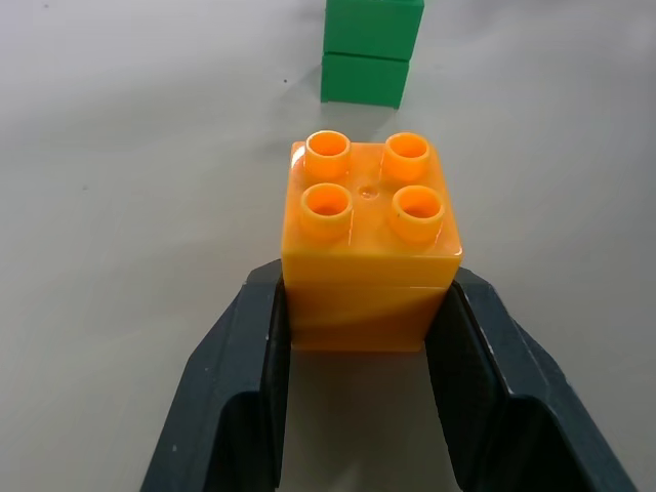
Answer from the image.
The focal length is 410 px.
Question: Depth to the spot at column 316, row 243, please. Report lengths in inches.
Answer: 2.9in.

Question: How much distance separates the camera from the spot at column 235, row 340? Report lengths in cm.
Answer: 6.5cm.

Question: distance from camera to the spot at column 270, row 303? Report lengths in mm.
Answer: 73mm.

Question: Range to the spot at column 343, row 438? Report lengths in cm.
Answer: 7.8cm.

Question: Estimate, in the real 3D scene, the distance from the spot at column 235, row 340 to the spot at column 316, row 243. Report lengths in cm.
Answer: 2.2cm.

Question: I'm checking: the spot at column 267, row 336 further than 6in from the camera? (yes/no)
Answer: No.

